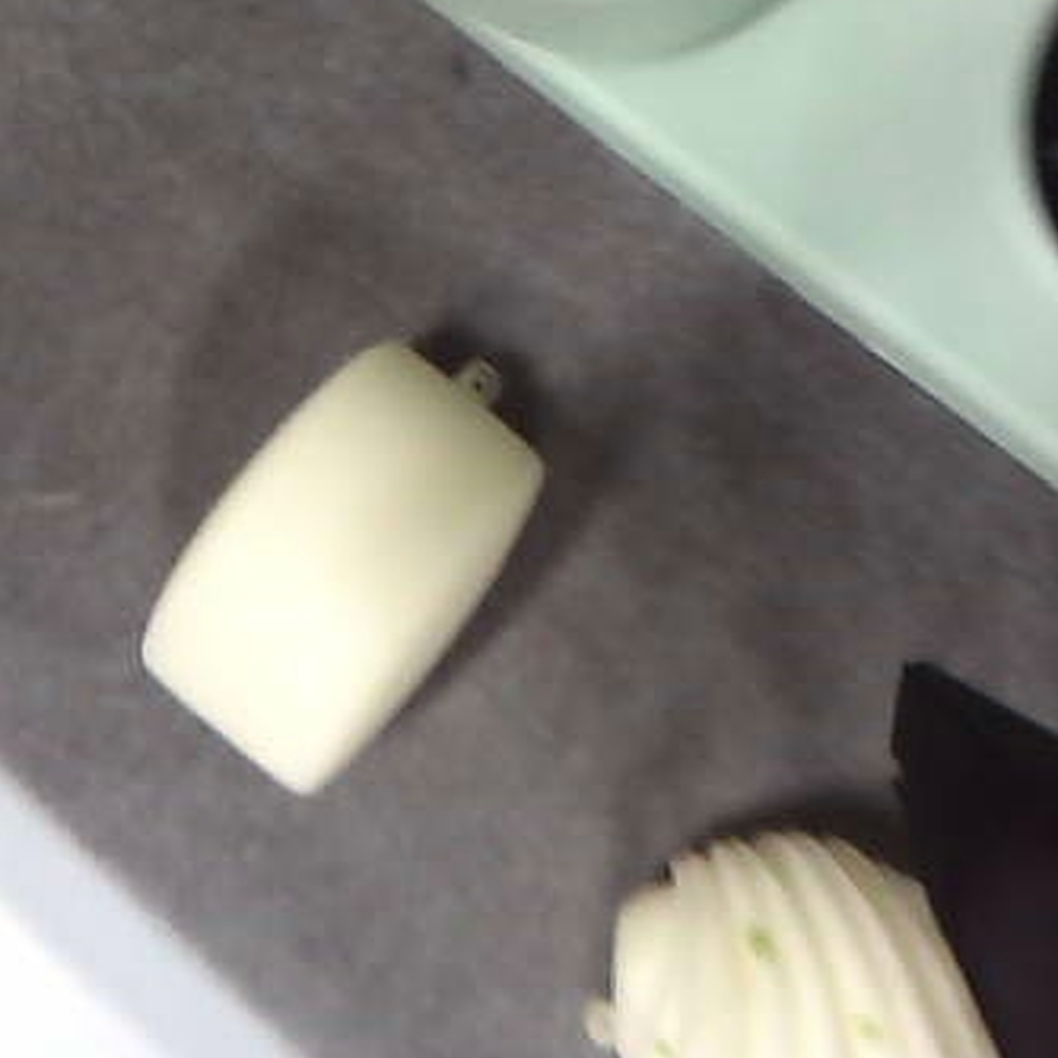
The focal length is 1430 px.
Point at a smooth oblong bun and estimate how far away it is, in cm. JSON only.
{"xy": [341, 557], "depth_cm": 19.2}
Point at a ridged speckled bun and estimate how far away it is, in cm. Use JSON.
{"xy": [802, 996], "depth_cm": 18.9}
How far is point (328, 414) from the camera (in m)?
0.20
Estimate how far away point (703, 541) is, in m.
0.22
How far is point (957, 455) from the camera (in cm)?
21.4
